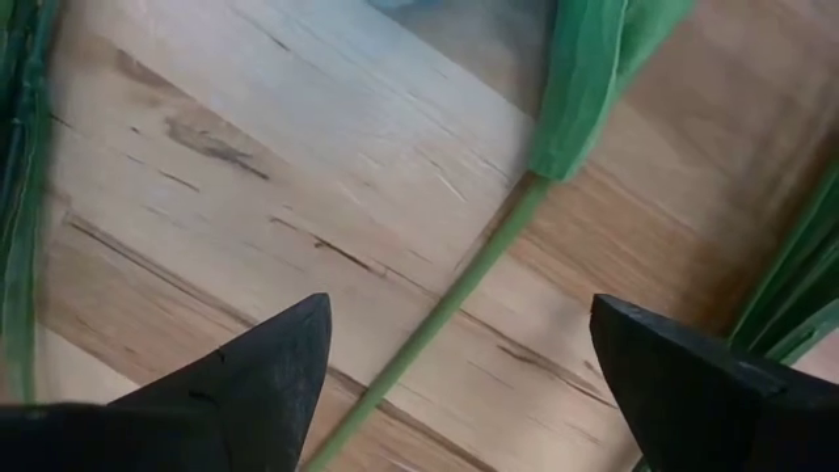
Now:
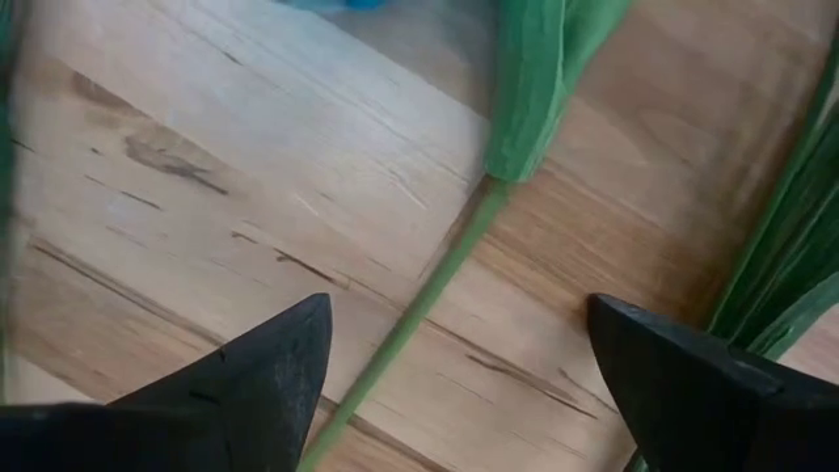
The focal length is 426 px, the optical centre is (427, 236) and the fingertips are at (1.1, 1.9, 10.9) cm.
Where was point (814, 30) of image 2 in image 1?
out of view
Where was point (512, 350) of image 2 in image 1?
[542, 343]
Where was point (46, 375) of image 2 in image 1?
[76, 350]
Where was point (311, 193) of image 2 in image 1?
[353, 182]
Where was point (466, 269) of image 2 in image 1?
[501, 263]
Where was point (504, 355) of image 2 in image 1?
[533, 347]
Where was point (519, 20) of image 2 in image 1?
[577, 24]
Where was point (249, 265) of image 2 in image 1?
[286, 250]
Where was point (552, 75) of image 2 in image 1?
[605, 81]
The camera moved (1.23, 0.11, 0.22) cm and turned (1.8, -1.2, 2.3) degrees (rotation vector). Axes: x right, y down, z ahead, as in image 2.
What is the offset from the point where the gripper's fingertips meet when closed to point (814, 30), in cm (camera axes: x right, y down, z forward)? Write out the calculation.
In image 1: out of view, so can't triangulate
Estimated depth: about 9.1 cm
Right of the camera = (x - centre x) * depth / focal length = (814 - 427) * 9.1 / 426 = 8.3 cm
Down from the camera = (y - centre y) * depth / focal length = (30 - 236) * 9.1 / 426 = -4.4 cm
From the fingertips = (right, down, depth) - fingertips = (8.3, -4.4, 9.1) - (1.1, 1.9, 10.9) = (7.2, -6.3, -1.8) cm
If I closed now, would that point be between the fingertips? no
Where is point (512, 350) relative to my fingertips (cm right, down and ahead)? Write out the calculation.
In image 1: (542, 343)
Lens distortion: small
With the camera's turn undone = (542, 343) rotated by (-1.8, 1.2, -2.3) degrees = (557, 353)
Parallax in x = 557 - 512 = 45 px
Pixels from centre = 557 - 427 = 130 px
Depth = (focal length * move right - pixels from centre * move ahead) / parallax = (426 * 1.23 - 130 * 0.22) / 45 = (523.98 - 28.6) / 45 = 495.38 / 45 = 11.0 cm
Right of the camera = (x - centre x) * depth / focal length = (512 - 427) * 11.0 / 426 = 2.2 cm
Down from the camera = (y - centre y) * depth / focal length = (350 - 236) * 11.0 / 426 = 2.9 cm
From the fingertips = (right, down, depth) - fingertips = (2.2, 2.9, 11.0) - (1.1, 1.9, 10.9) = (1.1, 1.0, 0.1) cm
If I closed now, would that point be between the fingertips? maybe
